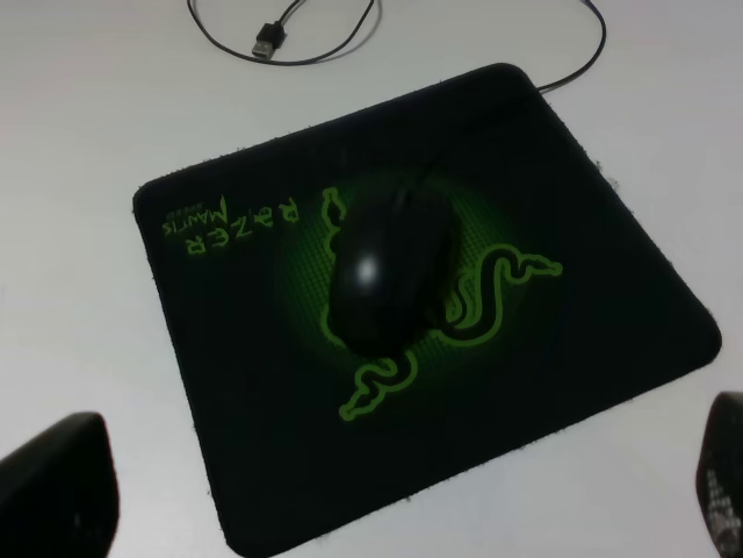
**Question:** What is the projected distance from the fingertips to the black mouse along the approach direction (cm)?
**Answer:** 23.8cm

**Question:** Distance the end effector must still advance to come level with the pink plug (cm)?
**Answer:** not in this picture

